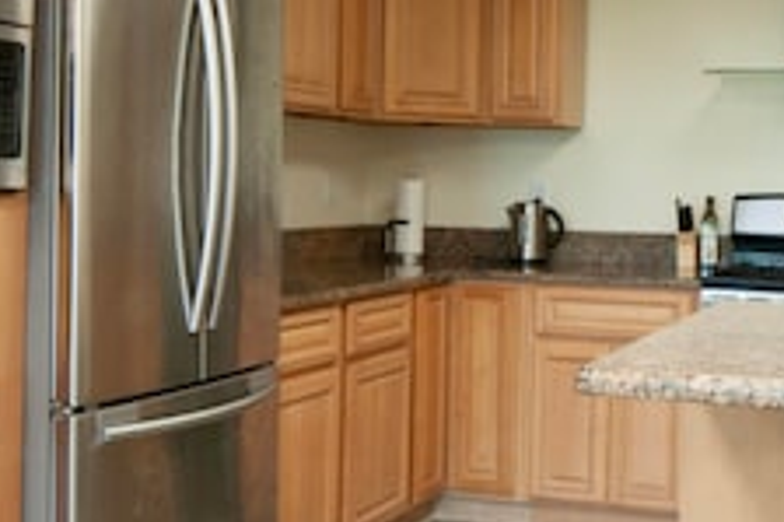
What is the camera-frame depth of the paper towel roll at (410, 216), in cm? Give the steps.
Opposite edges: (410, 177), (409, 266)
Real size across the view ~ 34.8 cm
Size in pixels = sqrt((410 - 409)**2 + (266 - 177)**2) = 89 px
Focal length ~ 1280 px
Distance from the camera = focal length * real size / size in pixels = 1280 * 34.8 / 89 = 500.5 cm
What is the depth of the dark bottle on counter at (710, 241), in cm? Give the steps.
Opposite edges: (708, 194), (708, 278)
Real size across the view ~ 31.3 cm
Size in pixels = 278 - 194 = 84 px
Distance from the camera = focal length * real size / size in pixels = 1280 * 31.3 / 84 = 477.0 cm
